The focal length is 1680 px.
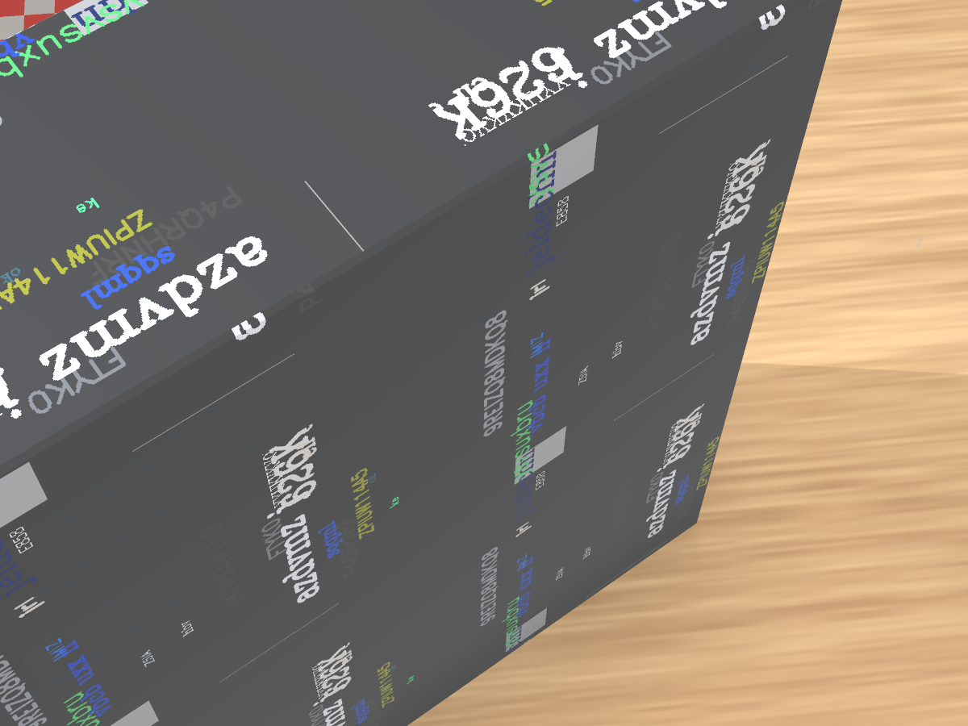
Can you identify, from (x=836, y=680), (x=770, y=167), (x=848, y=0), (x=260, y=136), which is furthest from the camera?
(x=848, y=0)

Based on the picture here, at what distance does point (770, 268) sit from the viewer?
0.440m

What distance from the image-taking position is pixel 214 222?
21.7cm

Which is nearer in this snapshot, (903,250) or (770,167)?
(770,167)

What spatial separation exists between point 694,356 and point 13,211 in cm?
14.3

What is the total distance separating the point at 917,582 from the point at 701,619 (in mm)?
53

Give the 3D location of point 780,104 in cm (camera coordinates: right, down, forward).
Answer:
(4.6, -4.0, 25.8)

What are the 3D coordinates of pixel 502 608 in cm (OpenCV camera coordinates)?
(0.4, 5.2, 35.7)

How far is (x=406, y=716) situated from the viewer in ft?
1.217

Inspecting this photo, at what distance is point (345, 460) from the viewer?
0.255 m

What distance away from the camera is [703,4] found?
0.236m

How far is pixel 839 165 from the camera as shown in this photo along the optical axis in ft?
1.501

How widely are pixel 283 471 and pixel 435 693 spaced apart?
0.461ft

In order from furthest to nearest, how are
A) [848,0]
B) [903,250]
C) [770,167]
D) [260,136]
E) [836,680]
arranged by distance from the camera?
1. [848,0]
2. [903,250]
3. [836,680]
4. [770,167]
5. [260,136]

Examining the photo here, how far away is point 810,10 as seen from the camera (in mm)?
241

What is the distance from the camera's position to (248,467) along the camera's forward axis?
0.237 m

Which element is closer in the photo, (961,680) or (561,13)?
(561,13)

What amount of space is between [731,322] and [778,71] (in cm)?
7.5

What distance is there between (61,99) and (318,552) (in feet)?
0.286

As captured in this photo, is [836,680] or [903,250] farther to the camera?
[903,250]

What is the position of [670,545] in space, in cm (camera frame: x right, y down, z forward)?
(4.5, 4.4, 40.0)

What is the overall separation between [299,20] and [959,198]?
26.7 cm

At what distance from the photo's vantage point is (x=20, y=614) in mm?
227
